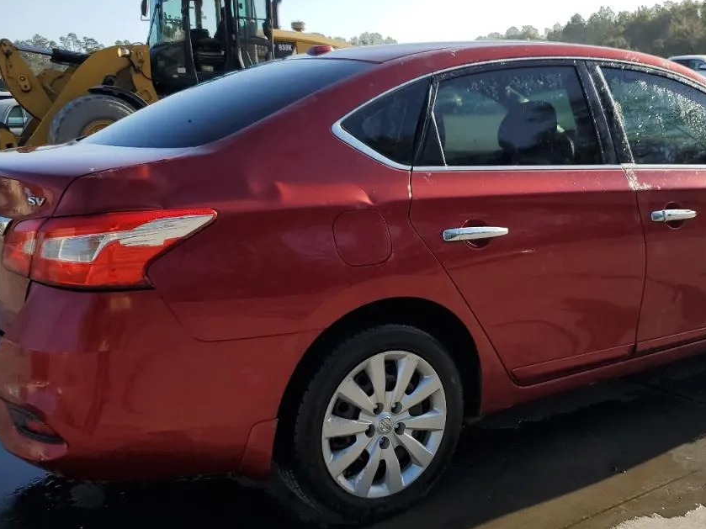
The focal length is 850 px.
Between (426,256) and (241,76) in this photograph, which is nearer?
(426,256)

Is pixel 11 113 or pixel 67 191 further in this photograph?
pixel 11 113

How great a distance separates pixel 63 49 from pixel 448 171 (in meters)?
12.6

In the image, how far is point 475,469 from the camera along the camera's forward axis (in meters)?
3.49

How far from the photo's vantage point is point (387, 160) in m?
3.00

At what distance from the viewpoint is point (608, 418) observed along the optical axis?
3971mm

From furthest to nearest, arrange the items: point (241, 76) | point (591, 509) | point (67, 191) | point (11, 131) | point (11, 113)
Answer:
point (11, 113), point (11, 131), point (241, 76), point (591, 509), point (67, 191)

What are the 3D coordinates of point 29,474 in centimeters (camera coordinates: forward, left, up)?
(365, 134, -87)

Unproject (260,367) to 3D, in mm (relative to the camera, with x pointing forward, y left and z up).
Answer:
(2730, 291, -329)

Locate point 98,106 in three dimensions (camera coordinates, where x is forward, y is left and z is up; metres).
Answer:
(11.68, 3.39, 2.12)

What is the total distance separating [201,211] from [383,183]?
65cm

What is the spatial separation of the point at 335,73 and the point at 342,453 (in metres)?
1.41

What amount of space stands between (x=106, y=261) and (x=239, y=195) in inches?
17.5

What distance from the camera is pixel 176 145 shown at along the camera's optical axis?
117 inches

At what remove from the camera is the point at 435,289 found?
2992mm

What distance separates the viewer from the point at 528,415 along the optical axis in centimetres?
408

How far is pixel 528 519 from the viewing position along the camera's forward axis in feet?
10.0

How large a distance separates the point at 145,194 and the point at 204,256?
0.83 feet

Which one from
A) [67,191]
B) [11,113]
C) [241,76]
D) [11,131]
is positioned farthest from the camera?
[11,113]

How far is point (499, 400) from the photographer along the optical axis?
3347 mm

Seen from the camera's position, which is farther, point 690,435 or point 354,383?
point 690,435

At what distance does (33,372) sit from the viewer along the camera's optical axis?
2.61m

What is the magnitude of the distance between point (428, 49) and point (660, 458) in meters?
1.96
